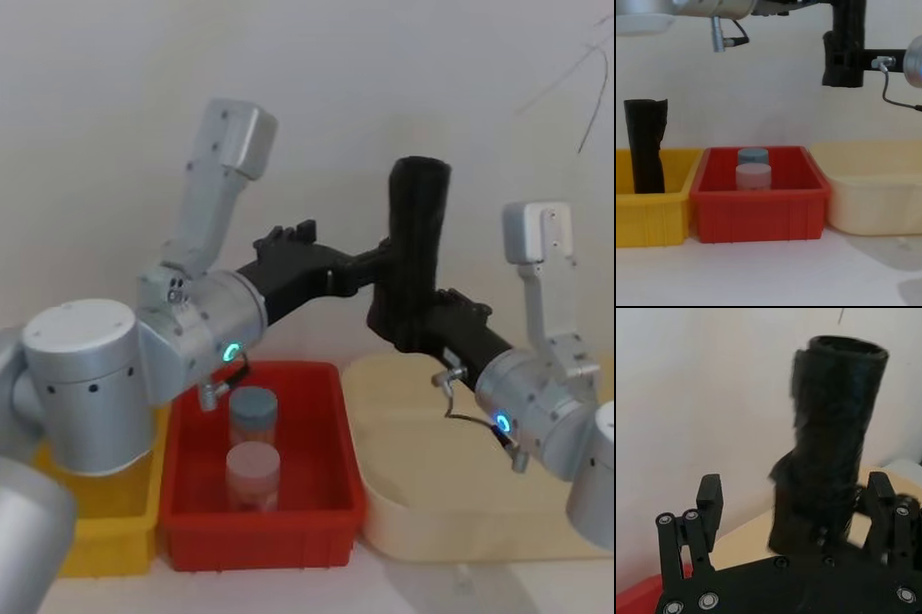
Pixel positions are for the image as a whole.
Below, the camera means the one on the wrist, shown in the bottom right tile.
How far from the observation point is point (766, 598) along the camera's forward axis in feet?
0.348

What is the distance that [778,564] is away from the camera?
0.391ft

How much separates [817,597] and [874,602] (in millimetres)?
17

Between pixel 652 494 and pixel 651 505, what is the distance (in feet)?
0.051

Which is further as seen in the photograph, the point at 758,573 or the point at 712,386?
the point at 712,386

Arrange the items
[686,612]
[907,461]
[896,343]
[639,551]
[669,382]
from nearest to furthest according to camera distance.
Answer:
[686,612]
[669,382]
[639,551]
[896,343]
[907,461]

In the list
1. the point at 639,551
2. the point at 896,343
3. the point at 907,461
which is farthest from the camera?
the point at 907,461

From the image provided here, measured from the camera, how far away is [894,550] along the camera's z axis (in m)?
0.138

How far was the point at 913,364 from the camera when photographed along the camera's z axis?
624 mm

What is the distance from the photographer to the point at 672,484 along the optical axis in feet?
1.316

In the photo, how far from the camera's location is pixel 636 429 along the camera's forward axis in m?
0.341

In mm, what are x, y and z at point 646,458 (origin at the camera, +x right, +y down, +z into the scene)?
(-126, -3, 364)

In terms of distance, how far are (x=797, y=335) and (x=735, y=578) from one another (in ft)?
1.166

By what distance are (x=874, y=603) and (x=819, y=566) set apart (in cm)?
2.2

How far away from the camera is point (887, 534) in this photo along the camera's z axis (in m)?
0.145

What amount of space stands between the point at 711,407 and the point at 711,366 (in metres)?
0.045

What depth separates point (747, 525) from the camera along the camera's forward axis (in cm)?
50.4

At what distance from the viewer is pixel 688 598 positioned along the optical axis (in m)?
0.109

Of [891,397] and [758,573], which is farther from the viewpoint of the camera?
[891,397]

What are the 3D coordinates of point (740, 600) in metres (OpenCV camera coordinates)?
(-0.008, 0.042, 0.107)

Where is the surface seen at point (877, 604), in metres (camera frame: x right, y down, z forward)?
(0.032, 0.043, 0.102)

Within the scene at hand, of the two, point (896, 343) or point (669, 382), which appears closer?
point (669, 382)

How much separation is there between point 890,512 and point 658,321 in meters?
0.259
